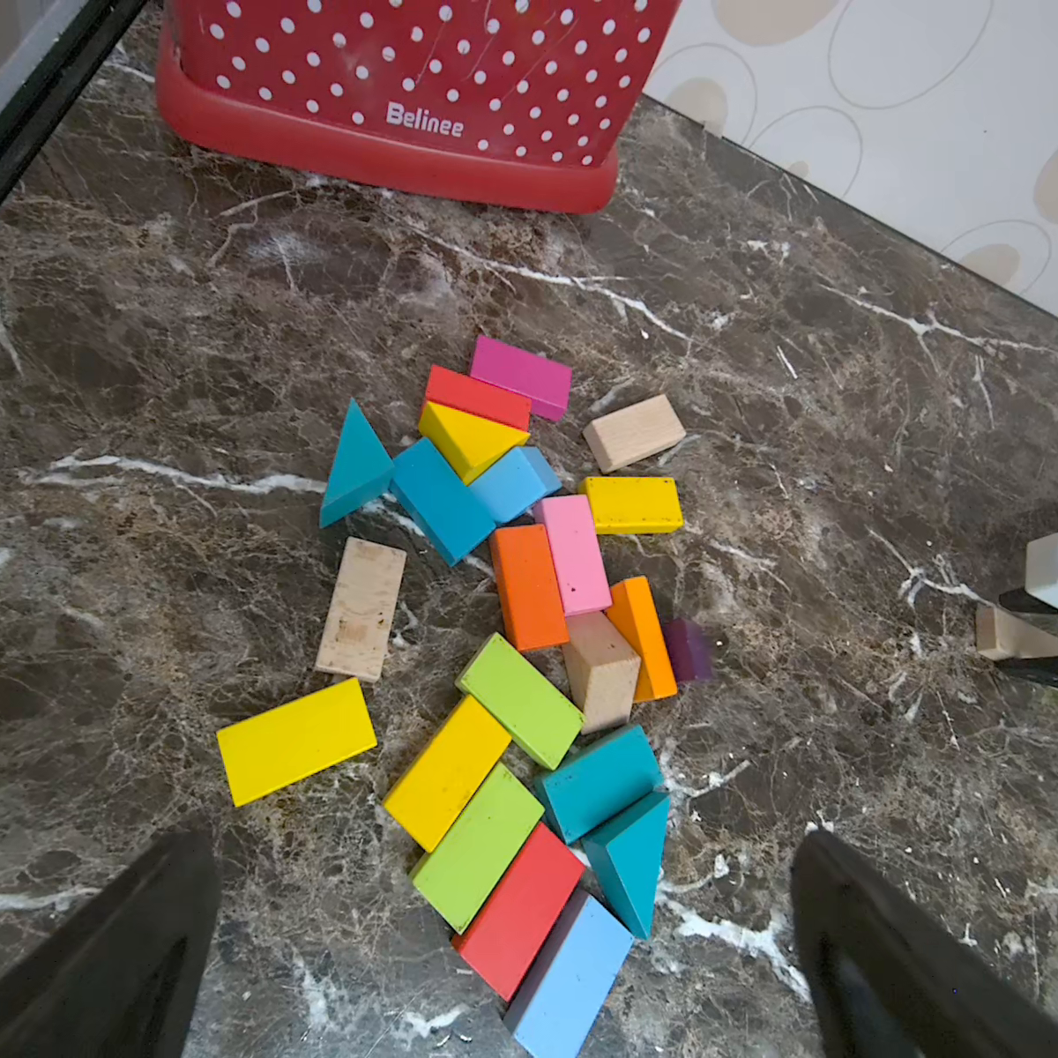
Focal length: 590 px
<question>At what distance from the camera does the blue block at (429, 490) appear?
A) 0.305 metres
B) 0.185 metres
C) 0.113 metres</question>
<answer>A) 0.305 metres</answer>
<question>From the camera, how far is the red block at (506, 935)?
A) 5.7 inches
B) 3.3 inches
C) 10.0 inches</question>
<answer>C) 10.0 inches</answer>
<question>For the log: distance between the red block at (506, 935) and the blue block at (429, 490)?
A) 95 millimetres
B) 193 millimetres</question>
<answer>B) 193 millimetres</answer>
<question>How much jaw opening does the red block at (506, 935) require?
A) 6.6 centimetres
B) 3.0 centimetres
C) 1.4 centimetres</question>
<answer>B) 3.0 centimetres</answer>
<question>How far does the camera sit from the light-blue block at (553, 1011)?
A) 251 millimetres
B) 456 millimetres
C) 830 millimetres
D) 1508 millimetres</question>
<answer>A) 251 millimetres</answer>
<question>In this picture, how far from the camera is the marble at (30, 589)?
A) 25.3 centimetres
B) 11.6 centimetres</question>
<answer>A) 25.3 centimetres</answer>
